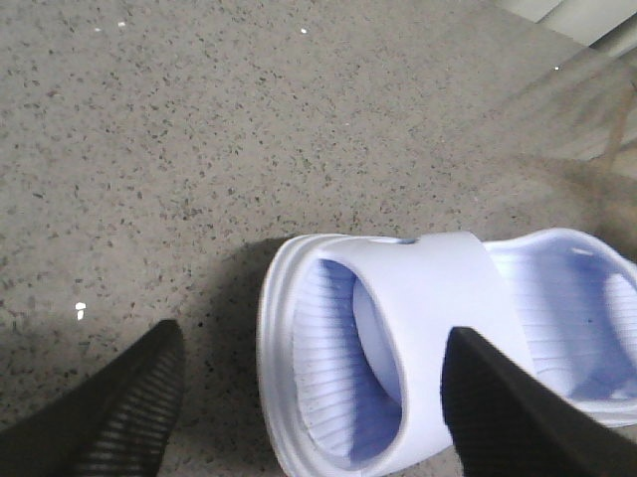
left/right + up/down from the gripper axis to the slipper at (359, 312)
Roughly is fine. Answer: 17mm to the right, 29mm down
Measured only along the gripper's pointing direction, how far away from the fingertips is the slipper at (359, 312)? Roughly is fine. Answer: roughly 68mm
